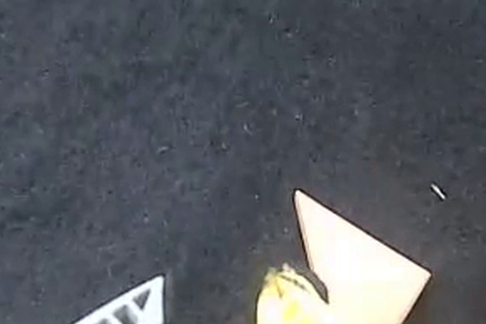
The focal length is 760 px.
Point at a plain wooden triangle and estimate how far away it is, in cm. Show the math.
Position in the image: (363, 271)
Opposite edges: (327, 292), (365, 233)
Size in the image = √((365 - 327)² + (292 - 233)²) = 70 px
Physical size ≈ 1.6 cm
Depth = focal length · physical size / size in the image = 760 · 1.6 / 70 = 17.4 cm
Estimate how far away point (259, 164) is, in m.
0.184
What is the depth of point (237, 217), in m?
0.178
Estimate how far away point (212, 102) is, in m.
0.192
